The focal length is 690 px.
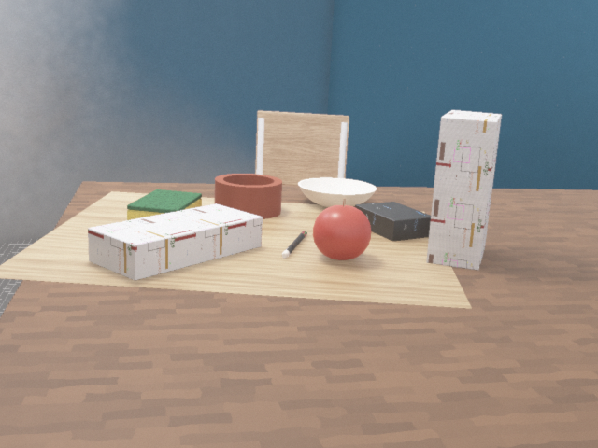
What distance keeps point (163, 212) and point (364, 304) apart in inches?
13.70

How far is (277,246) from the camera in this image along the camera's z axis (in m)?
0.879

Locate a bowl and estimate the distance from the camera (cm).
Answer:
(338, 189), 116.7 cm

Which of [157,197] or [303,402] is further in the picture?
[157,197]

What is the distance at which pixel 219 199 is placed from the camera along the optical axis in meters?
1.013

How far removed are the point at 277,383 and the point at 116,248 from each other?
294mm

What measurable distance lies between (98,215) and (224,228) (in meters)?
0.254

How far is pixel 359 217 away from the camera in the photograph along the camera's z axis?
2.676 feet

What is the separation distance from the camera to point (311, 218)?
1024 millimetres

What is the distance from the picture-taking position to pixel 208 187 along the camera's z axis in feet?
3.934

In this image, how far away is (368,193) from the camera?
1077 millimetres

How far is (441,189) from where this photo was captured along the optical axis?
2.682 ft

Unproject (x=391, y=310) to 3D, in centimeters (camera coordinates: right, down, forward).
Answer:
(9.2, 8.6, 69.0)

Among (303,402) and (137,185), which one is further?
(137,185)

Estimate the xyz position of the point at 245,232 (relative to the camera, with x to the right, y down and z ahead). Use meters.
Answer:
(-0.065, 0.011, 0.847)

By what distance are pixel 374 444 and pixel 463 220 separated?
416 mm

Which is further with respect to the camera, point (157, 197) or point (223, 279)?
point (157, 197)

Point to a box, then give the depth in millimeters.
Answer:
(173, 240), 763 millimeters

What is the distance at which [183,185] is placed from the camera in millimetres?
1203
